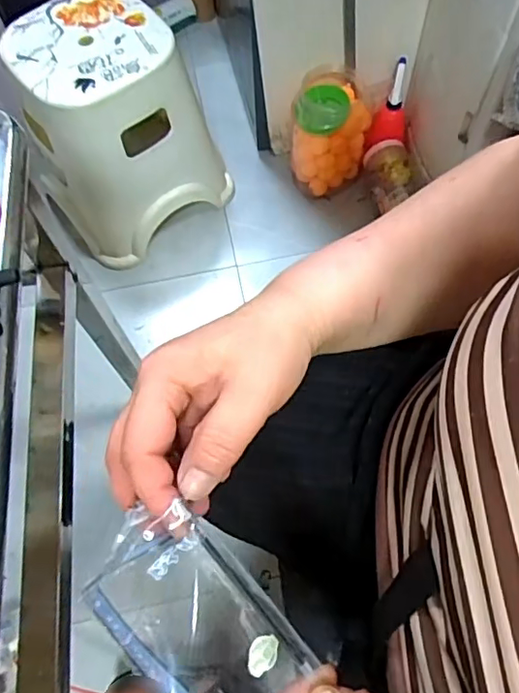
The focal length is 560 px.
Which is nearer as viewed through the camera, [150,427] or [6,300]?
[150,427]

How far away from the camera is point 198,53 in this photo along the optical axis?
143.0 cm

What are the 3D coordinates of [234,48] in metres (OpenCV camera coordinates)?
(-0.058, -0.704, 1.321)

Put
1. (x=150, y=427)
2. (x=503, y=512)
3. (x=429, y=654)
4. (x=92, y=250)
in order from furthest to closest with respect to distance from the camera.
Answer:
1. (x=92, y=250)
2. (x=429, y=654)
3. (x=150, y=427)
4. (x=503, y=512)

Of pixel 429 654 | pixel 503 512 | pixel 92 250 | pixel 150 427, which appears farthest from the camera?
pixel 92 250

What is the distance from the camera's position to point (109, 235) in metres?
1.124

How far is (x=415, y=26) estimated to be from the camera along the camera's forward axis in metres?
1.237

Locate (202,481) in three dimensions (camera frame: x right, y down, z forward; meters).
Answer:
(-0.024, 0.058, 0.238)

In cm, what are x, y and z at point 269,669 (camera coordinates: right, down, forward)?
(0.4, 13.9, 23.9)

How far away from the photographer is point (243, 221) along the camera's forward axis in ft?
3.970

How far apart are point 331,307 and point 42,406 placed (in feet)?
1.633

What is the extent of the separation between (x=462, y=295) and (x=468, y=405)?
0.400ft

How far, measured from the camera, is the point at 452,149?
3.887 feet

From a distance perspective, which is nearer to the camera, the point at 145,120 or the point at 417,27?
the point at 145,120

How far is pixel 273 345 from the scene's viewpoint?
0.827 ft

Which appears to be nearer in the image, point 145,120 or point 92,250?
point 145,120

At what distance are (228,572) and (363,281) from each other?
0.509ft

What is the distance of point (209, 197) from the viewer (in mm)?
1180

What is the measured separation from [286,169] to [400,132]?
26.8 centimetres

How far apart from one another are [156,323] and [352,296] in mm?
889

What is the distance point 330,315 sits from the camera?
284 mm

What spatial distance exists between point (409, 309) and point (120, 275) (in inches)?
37.03

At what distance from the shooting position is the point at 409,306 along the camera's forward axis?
30.3 centimetres
